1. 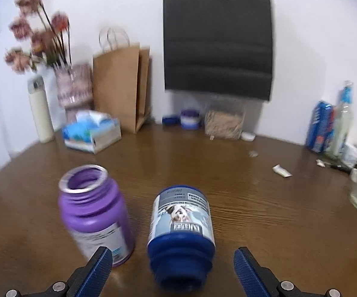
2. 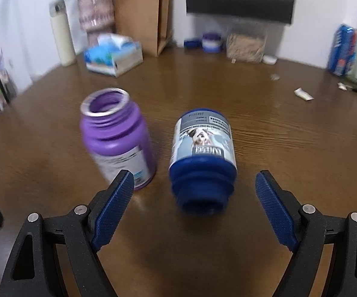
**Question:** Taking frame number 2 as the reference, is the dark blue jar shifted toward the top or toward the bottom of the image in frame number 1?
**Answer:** toward the bottom

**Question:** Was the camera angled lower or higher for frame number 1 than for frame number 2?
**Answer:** higher

